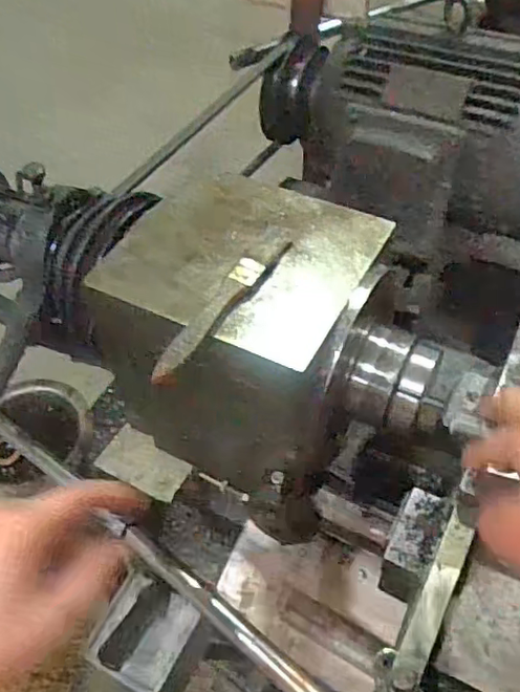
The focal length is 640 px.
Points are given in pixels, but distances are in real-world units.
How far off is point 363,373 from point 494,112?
34.2 cm

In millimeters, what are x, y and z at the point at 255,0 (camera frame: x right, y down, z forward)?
(-7, -522, 973)

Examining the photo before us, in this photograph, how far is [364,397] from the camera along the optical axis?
447mm

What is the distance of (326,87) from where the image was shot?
719 millimetres

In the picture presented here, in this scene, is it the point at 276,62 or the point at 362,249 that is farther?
the point at 276,62

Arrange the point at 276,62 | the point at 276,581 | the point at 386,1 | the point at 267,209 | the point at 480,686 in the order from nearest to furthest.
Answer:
the point at 480,686
the point at 267,209
the point at 276,581
the point at 276,62
the point at 386,1

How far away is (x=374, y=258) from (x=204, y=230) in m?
0.12

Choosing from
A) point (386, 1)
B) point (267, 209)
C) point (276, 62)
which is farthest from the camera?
point (386, 1)

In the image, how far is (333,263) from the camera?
44.4 centimetres

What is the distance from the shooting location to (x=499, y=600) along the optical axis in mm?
428

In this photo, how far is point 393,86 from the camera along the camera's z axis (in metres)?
0.65

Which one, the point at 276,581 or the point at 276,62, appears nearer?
the point at 276,581

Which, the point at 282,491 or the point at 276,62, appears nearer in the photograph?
the point at 282,491

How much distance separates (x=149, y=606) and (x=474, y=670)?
13.05 inches

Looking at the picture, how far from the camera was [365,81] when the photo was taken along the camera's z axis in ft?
2.20

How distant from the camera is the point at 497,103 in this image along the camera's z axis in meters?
0.62

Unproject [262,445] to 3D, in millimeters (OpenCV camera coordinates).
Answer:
(2, 76, 492)

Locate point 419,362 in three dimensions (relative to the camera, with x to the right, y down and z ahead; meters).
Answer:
(0.111, 0.011, 0.443)

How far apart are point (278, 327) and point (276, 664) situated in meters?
0.22

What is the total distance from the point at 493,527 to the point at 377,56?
1.737 ft

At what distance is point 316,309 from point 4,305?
288 millimetres

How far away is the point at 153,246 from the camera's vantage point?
1.509 ft

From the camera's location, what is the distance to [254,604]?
0.59m
